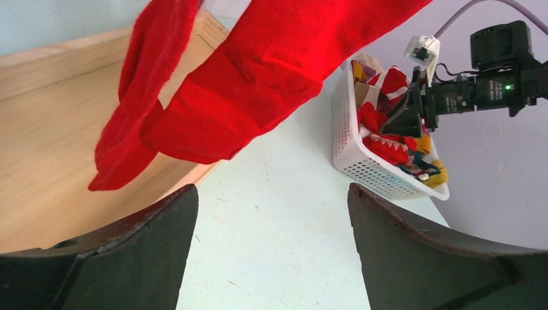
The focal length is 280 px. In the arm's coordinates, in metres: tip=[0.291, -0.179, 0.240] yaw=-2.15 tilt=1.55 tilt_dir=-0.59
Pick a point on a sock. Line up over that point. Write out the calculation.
Sock: at (293, 37)
Spot straight below the gripper: (165, 283)
Gap right in the image ≈ -0.022 m, after correcting for the viewing angle (in raw pixels, the point is right of the landing spot)
Gap up in the image ≈ 0.047 m
Image right, in the arm's axes = (cos(yaw), sin(yaw)) = (cos(-2.15), sin(-2.15)) = (-0.547, -0.837)
Image up, in the arm's axes = (-sin(yaw), cos(yaw)) = (0.837, -0.547)
Move = gap right × image right + gap up × image up = -0.022 × (-0.547, -0.837) + 0.047 × (0.837, -0.547) = (0.051, -0.007) m
Target = tip + move = (0.291, -0.179) + (0.051, -0.007) = (0.342, -0.186) m
Length of the move = √(0.051² + (-0.007)²) = 0.051 m
Lined up already (within 0.02 m)? 0.051 ≥ 0.02, so no
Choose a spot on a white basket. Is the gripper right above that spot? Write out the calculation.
White basket: at (357, 161)
Spot straight below the gripper: (165, 283)
Gap right in the image ≈ 0.284 m
Gap up in the image ≈ 0.236 m
Image right, in the arm's axes = (cos(yaw), sin(yaw)) = (cos(-2.15), sin(-2.15)) = (-0.547, -0.837)
Image up, in the arm's axes = (-sin(yaw), cos(yaw)) = (0.837, -0.547)
Move = gap right × image right + gap up × image up = 0.284 × (-0.547, -0.837) + 0.236 × (0.837, -0.547) = (0.042, -0.367) m
Target = tip + move = (0.291, -0.179) + (0.042, -0.367) = (0.333, -0.546) m
Length of the move = √(0.042² + (-0.367)²) = 0.369 m
Lined up (within 0.02 m)? 0.369 ≥ 0.02, so no
